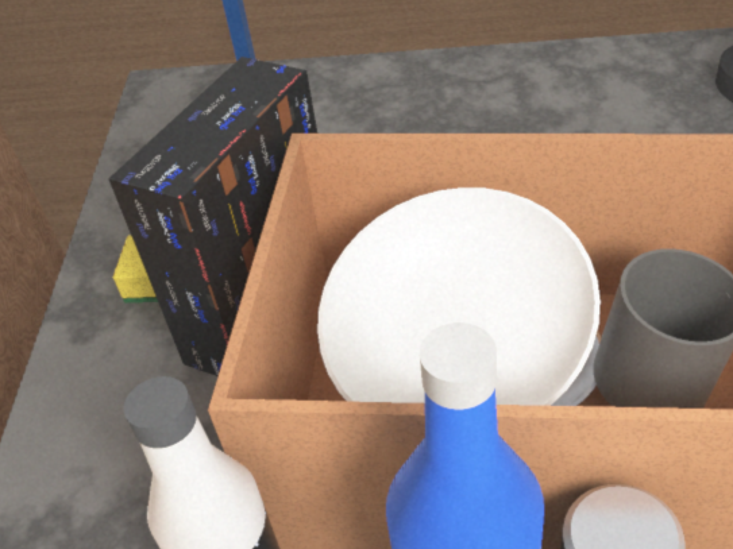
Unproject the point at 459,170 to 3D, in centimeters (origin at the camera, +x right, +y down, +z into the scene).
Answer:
(7.2, -8.1, 66.2)

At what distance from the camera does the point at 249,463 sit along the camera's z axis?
0.52m

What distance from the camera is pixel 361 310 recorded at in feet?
2.02

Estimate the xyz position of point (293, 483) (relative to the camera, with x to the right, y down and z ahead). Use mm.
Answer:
(-45, 129, 533)

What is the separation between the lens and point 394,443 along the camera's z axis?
0.49m

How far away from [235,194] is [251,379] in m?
0.15

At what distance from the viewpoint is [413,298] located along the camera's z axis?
0.62 meters

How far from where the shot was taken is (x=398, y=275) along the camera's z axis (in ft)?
2.06

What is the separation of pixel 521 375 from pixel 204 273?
236 millimetres

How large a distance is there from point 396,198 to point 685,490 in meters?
0.32

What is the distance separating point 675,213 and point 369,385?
28.6 centimetres

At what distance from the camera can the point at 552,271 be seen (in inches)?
23.28

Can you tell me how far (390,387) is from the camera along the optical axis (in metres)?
0.59

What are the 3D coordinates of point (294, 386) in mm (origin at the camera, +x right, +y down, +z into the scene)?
(-53, 84, 651)

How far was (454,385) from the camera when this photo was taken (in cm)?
31.9

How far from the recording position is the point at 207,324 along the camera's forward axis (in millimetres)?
672
